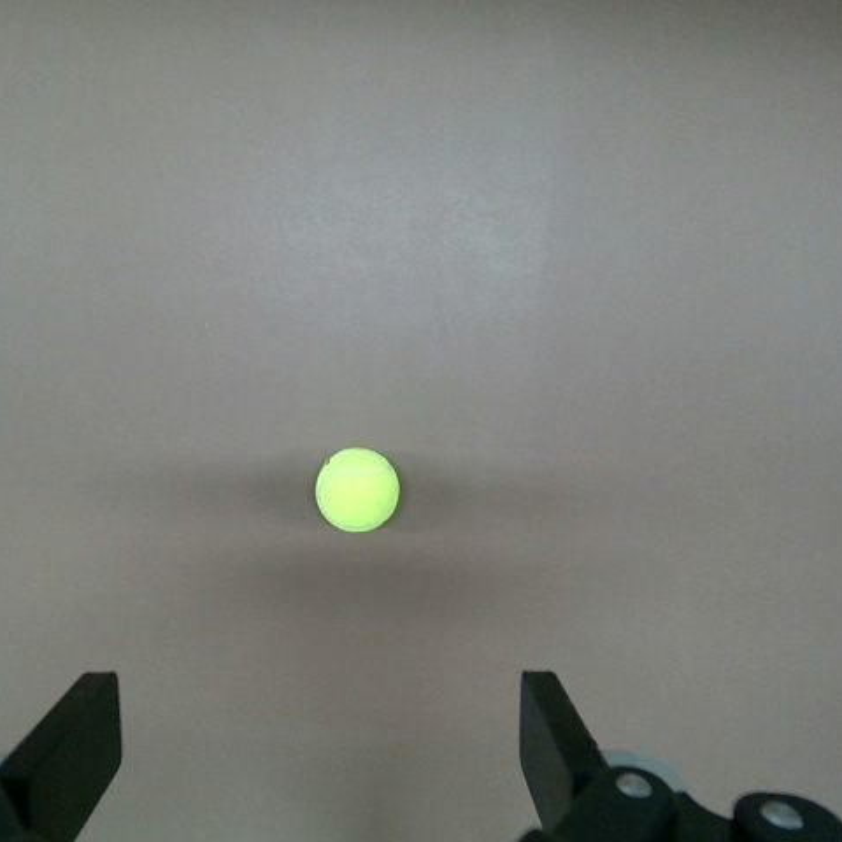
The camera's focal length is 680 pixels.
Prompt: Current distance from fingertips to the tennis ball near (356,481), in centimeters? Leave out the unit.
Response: 29.2

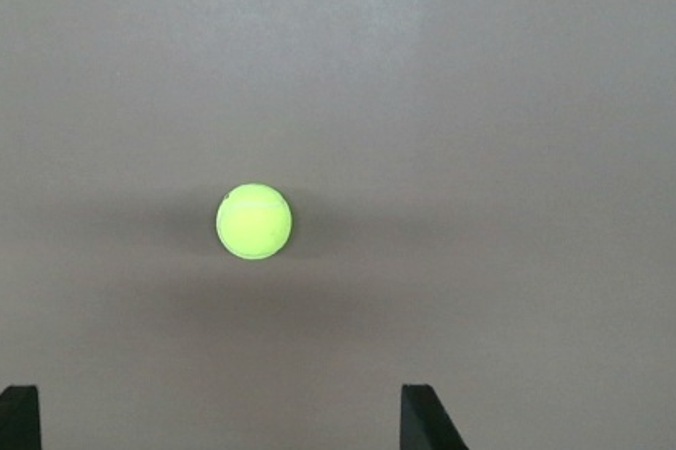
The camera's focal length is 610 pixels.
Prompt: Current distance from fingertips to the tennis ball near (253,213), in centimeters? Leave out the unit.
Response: 28.6

